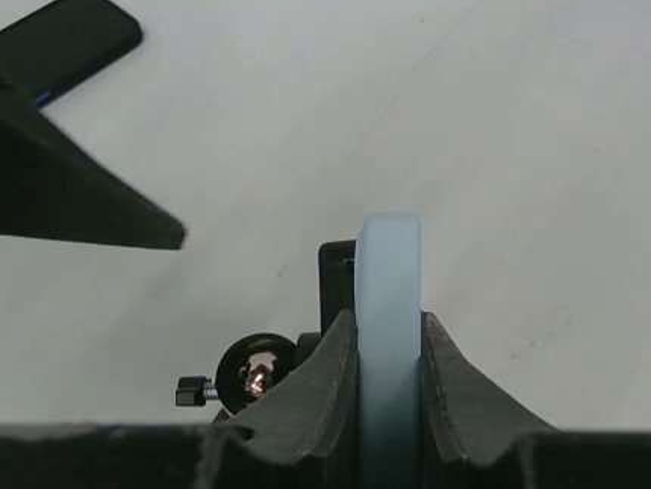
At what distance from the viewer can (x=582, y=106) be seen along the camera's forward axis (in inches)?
18.01

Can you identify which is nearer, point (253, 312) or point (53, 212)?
point (53, 212)

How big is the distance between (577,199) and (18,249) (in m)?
0.379

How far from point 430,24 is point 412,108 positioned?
98 millimetres

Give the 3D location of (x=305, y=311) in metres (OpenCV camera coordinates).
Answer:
(-0.012, 0.042, 0.374)

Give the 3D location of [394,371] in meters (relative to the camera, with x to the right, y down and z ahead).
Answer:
(0.012, 0.023, 0.104)

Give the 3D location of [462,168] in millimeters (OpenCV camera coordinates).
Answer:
(101, -56, 428)

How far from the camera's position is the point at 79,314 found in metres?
0.376

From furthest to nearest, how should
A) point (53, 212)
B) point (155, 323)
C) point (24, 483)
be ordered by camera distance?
point (155, 323) > point (53, 212) > point (24, 483)

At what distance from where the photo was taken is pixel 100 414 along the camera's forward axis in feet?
1.134

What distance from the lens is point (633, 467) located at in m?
0.031

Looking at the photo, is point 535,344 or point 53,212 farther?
point 535,344

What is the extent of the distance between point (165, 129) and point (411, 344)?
380 mm

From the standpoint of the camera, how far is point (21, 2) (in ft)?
1.694

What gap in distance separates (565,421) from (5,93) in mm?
317

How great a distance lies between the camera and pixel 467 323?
1.208 ft

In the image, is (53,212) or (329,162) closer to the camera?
(53,212)

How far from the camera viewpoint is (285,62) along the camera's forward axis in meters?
0.481

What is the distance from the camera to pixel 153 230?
0.228 metres

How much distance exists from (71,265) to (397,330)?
0.334 metres

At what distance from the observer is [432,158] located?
0.433 m

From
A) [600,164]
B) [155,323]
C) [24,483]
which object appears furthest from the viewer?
[600,164]

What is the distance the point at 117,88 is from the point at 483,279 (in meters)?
0.309
